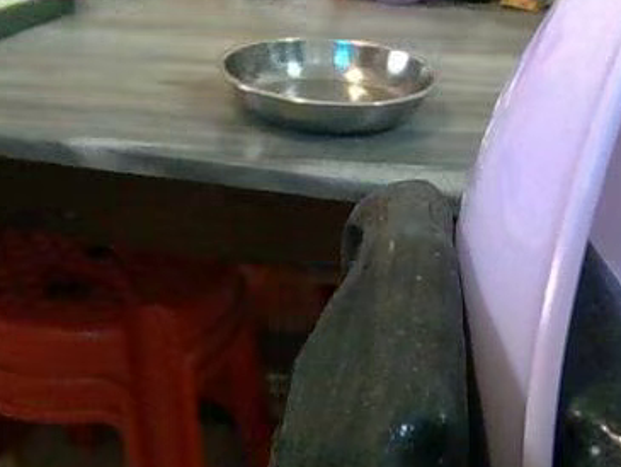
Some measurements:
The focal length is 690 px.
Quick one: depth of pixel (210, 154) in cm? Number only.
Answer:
43
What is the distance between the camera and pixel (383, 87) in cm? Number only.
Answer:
53
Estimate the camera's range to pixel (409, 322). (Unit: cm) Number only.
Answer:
6
